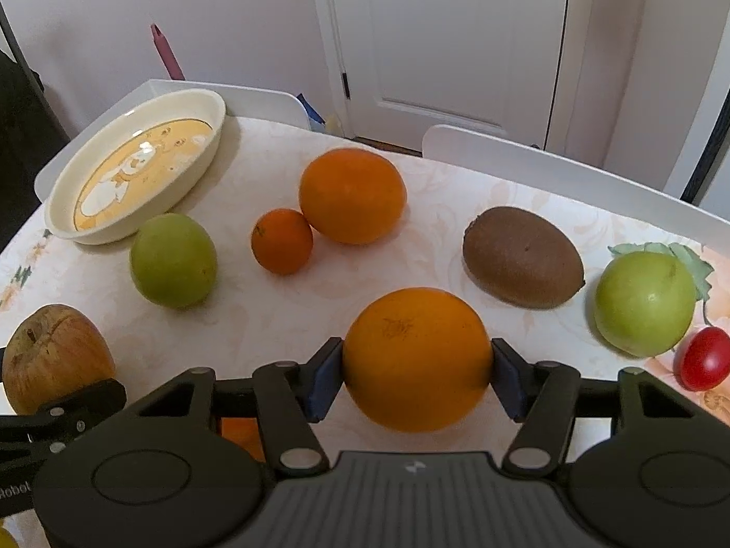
Suppose the green apple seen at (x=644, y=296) is moved to where the smaller orange fruit seen at (x=282, y=235) now sits. Which way does it go in the image, right or left? Return JSON.
Answer: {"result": "left"}
If the green apple gets towed away from the middle of the image, which side goes last, right or left? Return JSON.
Answer: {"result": "left"}
In normalised coordinates running from -1 at the left edge to +1 at the right edge, is the red cherry tomato seen at (x=705, y=360)'s horizontal coordinate negative or positive? Return JSON.
Answer: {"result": "positive"}
If I exchange the positions of the red cherry tomato seen at (x=705, y=360) and the smaller orange fruit seen at (x=282, y=235), which way does the smaller orange fruit seen at (x=282, y=235) travel in this photo, left or right? Return JSON.
Answer: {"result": "right"}
In a coordinate system for this image where y increases upward, would the smaller orange fruit seen at (x=282, y=235) get a lower y value than the red cherry tomato seen at (x=705, y=360)? Return JSON.
Answer: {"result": "no"}
